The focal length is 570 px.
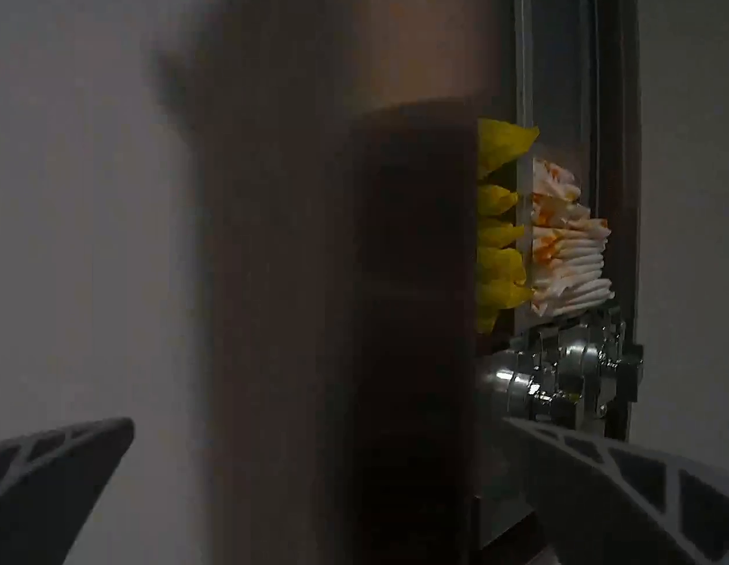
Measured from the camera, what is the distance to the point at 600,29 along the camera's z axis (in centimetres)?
51.0

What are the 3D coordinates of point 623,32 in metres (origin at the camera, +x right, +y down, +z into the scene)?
(0.241, -0.228, 0.504)

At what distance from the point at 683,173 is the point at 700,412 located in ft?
1.197

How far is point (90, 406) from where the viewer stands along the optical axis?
229 millimetres

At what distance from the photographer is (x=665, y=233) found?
801 millimetres

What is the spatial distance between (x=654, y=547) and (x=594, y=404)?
468 millimetres

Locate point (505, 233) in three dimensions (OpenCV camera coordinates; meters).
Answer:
(0.101, -0.035, 0.404)

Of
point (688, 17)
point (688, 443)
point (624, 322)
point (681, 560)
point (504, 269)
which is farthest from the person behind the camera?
point (688, 443)

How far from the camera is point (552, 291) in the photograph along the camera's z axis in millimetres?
427

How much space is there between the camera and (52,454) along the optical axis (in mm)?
84

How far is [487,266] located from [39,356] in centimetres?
27.9

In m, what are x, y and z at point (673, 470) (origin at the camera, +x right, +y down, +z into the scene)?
(0.046, 0.028, 0.082)

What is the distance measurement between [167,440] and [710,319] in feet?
2.791

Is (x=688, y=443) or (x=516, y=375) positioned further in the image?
(x=688, y=443)

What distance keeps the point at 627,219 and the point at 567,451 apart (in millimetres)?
489

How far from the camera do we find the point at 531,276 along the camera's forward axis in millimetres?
435

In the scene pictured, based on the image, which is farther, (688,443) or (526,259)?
(688,443)

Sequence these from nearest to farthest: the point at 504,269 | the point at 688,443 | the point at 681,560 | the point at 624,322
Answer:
the point at 681,560 < the point at 504,269 < the point at 624,322 < the point at 688,443

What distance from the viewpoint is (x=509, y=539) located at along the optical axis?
16.64 inches

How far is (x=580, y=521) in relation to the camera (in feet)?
0.291

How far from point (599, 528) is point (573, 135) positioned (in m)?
0.477

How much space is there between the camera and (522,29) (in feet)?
1.347

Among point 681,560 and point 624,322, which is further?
point 624,322
